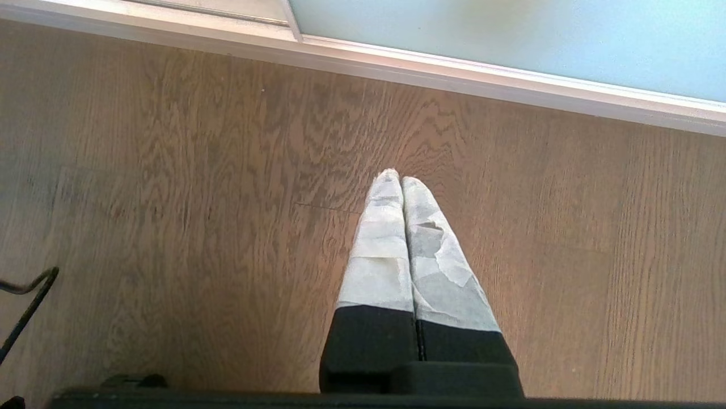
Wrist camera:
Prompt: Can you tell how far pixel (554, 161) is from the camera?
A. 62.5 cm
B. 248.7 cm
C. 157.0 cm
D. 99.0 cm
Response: A

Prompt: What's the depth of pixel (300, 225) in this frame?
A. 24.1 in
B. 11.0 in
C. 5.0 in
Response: A

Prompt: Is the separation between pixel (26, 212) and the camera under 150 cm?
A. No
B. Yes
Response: B

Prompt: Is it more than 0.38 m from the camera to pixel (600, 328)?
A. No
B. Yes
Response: B

